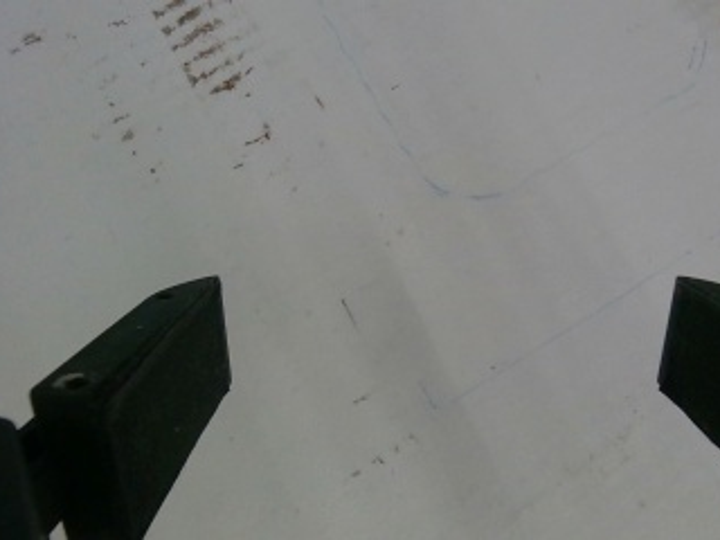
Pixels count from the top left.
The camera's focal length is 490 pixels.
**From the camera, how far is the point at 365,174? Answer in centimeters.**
~24.1 centimeters.

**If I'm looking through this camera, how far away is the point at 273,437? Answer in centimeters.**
~22.1 centimeters.

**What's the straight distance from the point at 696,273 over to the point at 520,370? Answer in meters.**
~0.101 meters.

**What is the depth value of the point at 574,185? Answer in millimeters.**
~236 millimeters.

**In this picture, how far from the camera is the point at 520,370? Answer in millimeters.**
~221 millimeters.

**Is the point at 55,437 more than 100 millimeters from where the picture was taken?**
No.

